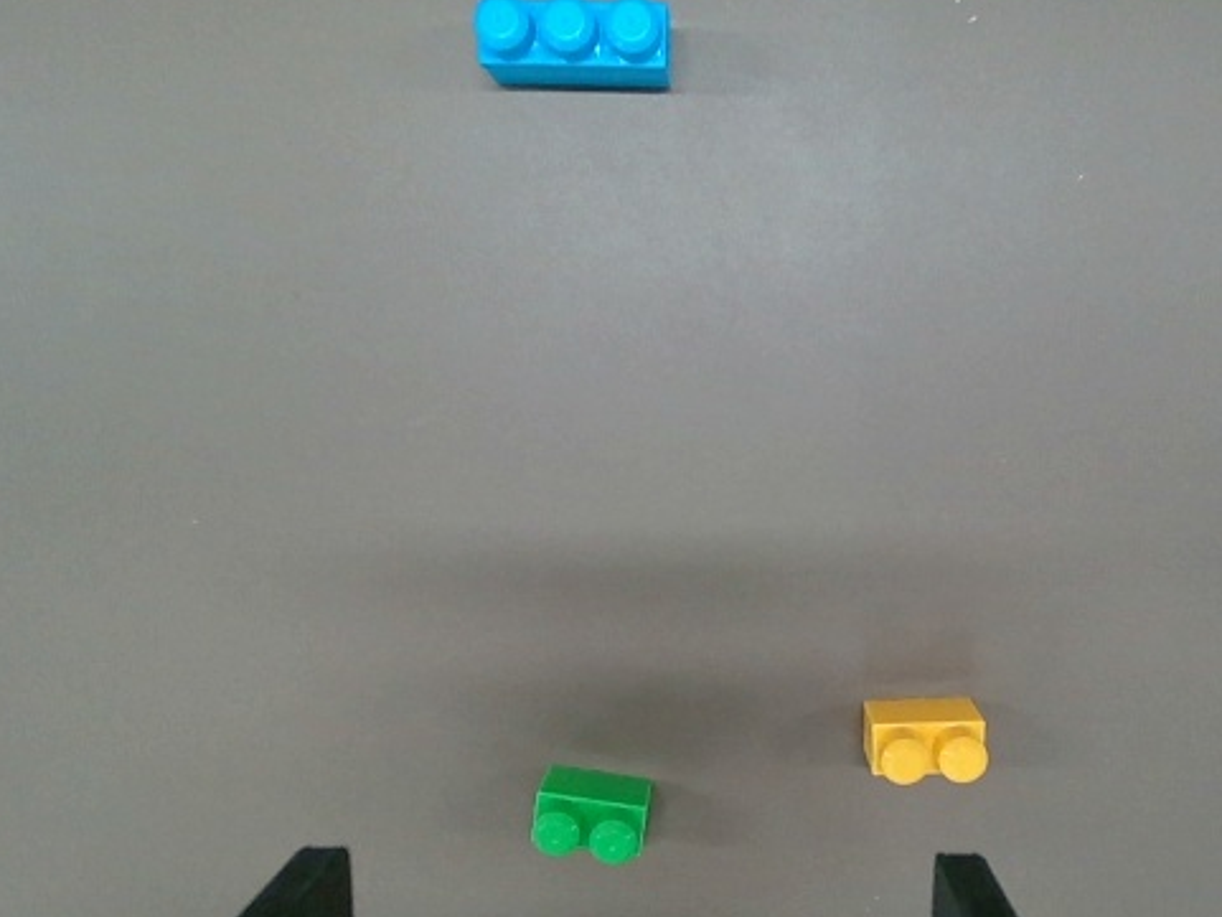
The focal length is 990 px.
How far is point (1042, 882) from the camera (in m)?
0.594
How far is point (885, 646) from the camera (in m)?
0.571
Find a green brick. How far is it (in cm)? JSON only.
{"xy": [593, 814], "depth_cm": 54.7}
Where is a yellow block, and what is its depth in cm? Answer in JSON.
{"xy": [928, 737], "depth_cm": 53.9}
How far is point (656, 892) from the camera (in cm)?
59.8
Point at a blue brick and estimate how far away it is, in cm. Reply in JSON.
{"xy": [570, 39], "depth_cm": 47.5}
